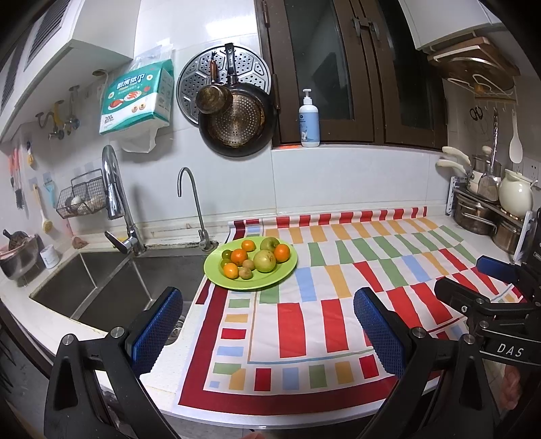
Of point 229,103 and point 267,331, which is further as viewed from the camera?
point 229,103

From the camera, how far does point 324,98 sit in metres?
0.59

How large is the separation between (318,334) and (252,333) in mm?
107

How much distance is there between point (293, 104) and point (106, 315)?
831mm

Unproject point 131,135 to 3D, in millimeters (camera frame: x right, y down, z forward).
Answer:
(-425, -292, 494)

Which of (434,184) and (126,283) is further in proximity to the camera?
(434,184)

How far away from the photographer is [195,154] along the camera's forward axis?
0.60 metres

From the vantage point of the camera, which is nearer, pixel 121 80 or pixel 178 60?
pixel 121 80

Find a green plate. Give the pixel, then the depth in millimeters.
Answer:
[271, 280], 410 millimeters

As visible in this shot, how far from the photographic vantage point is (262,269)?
44.1 cm

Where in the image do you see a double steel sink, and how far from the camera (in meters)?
(101, 287), 0.461 meters

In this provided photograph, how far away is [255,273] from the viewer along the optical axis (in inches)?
18.11

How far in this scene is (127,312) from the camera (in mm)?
388

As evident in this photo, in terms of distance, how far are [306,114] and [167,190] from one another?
1.712 ft

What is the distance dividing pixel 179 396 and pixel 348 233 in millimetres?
583

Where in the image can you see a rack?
[492, 207]

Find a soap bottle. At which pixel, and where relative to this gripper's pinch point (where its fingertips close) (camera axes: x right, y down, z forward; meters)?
[309, 120], offset (0.127, -0.364, 0.426)

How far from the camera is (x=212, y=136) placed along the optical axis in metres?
0.54

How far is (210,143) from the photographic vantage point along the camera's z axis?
0.56 meters

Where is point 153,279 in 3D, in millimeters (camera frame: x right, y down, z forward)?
(-317, 140, 502)

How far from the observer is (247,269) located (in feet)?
1.44
